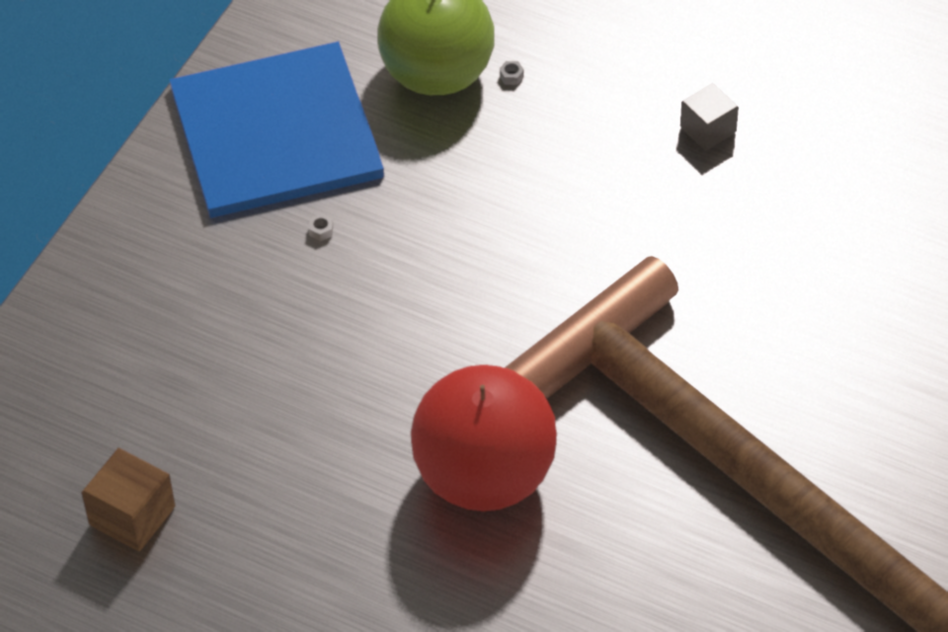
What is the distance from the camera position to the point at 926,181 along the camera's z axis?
5.227 feet

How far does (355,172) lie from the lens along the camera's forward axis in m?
1.594

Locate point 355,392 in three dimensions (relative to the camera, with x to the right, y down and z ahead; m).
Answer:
(-0.064, 0.041, 1.512)

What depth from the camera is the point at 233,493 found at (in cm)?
147.5

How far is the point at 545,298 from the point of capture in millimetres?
1548

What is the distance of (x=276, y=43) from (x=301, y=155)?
0.313 feet

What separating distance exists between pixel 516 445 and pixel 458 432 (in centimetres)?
3.0

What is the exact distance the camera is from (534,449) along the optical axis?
4.673ft

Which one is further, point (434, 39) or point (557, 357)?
point (434, 39)

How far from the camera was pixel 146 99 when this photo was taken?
8.609 feet

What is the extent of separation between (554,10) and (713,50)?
0.098m

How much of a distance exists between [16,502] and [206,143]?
0.252m

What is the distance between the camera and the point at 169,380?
4.983 ft

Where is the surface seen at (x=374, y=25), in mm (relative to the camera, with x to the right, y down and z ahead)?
(-59, -172, 1672)

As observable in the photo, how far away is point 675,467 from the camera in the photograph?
147.9 centimetres

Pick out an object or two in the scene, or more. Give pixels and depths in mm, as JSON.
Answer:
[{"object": "nut", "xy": [512, 67], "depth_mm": 1646}, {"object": "tile", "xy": [276, 128], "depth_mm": 1614}]

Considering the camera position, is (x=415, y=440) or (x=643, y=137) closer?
(x=415, y=440)
